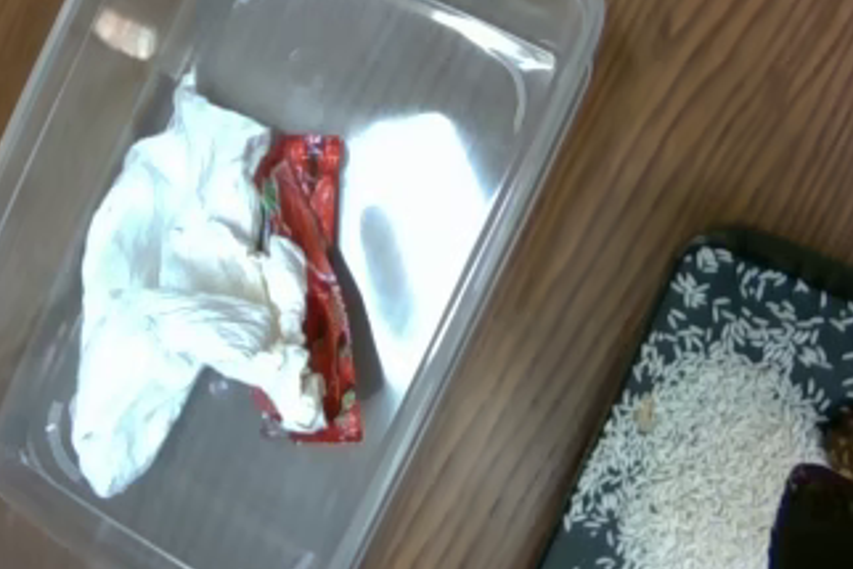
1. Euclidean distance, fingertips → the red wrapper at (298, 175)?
That's about 29.8 cm.
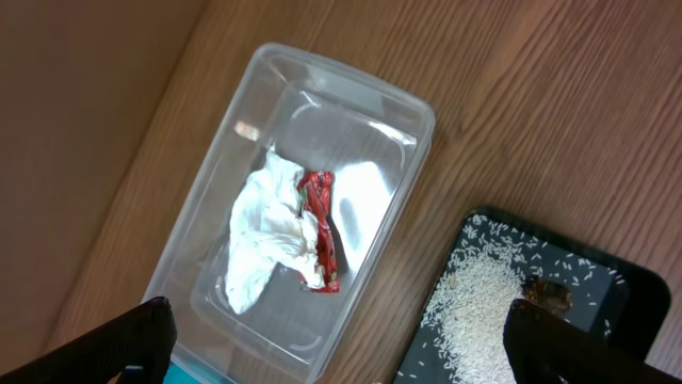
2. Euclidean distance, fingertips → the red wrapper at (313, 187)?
That's about 30.4 cm.
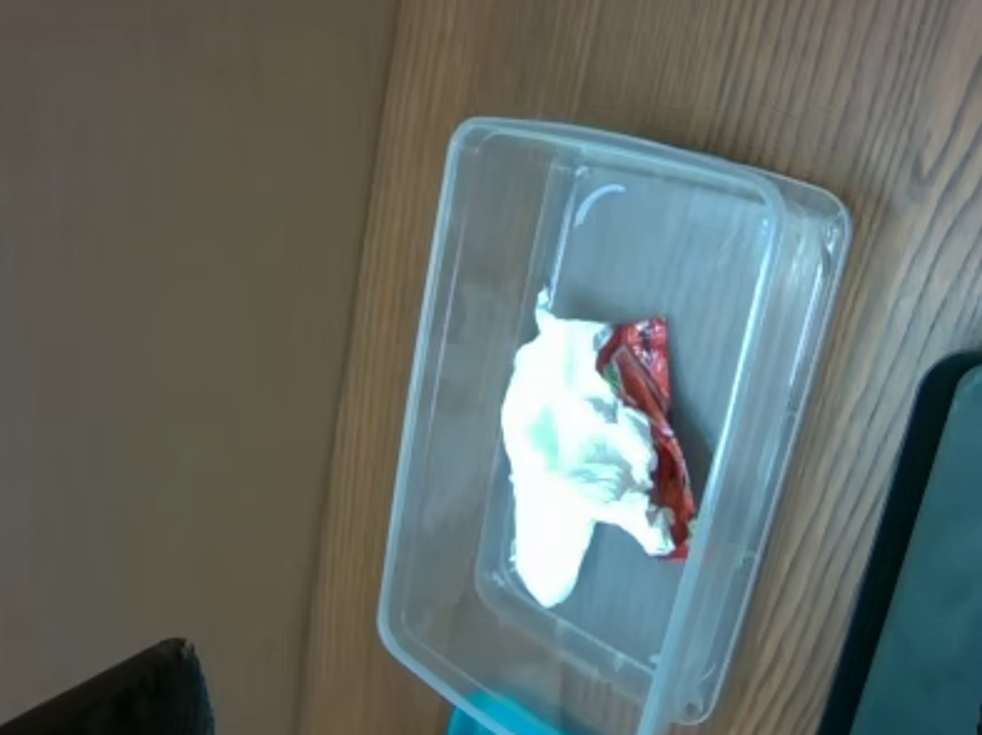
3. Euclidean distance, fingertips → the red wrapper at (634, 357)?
That's about 37.7 cm.
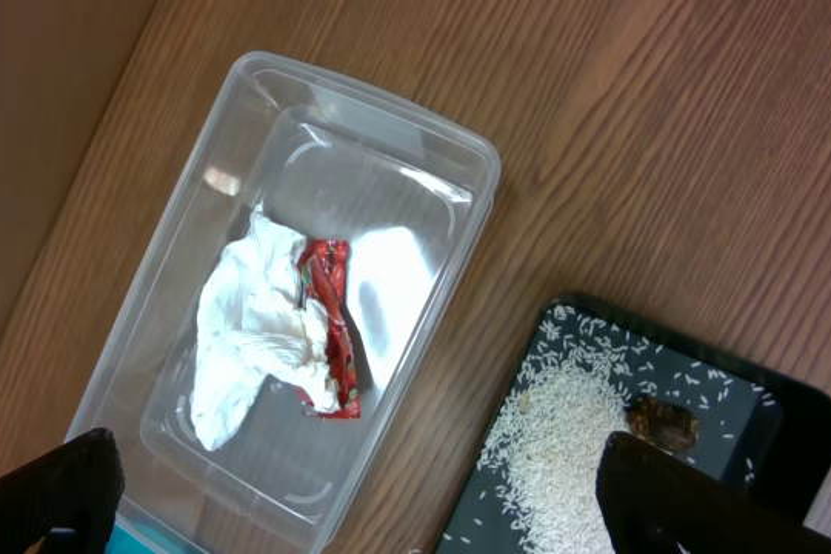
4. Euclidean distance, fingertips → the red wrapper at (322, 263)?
That's about 29.8 cm.
